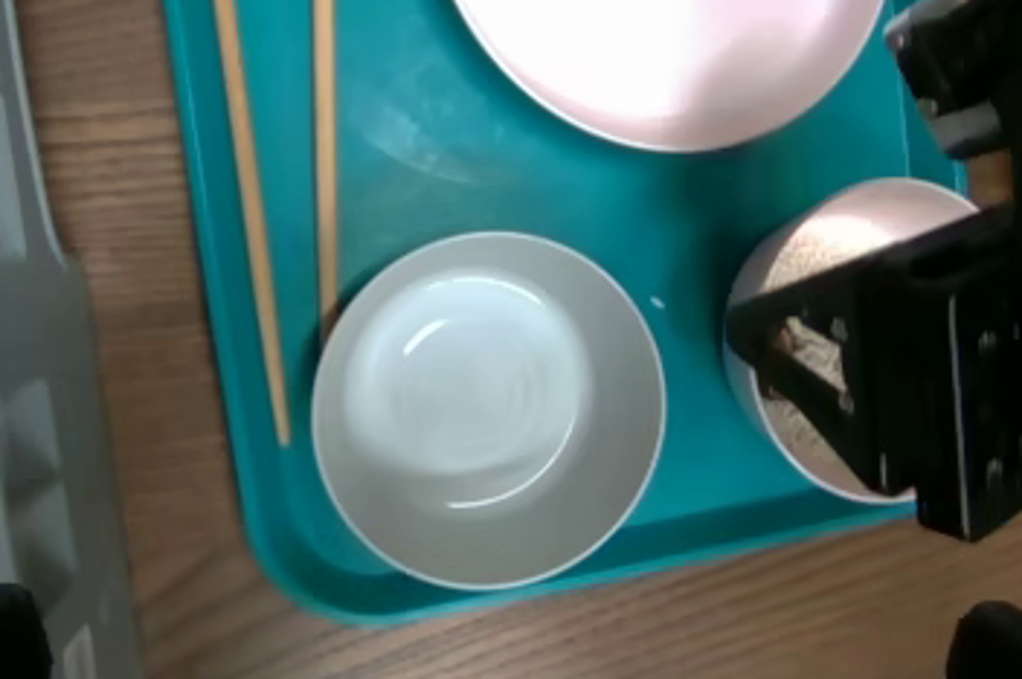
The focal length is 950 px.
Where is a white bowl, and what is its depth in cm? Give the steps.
Pixel: (489, 396)
Edge pixels: (489, 233), (489, 587)
Apparent size = 587 - 233 = 354 px
Physical size: about 12.2 cm
Distance = focal length * physical size / apparent size = 950 * 12.2 / 354 = 32.7 cm
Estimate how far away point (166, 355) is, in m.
0.34
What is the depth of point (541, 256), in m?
0.34
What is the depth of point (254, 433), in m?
0.34
